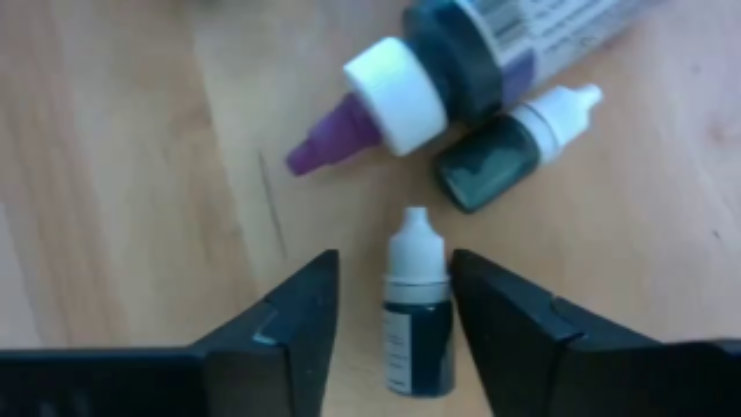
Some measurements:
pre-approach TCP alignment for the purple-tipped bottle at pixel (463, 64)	1.0 cm right, 5.6 cm up
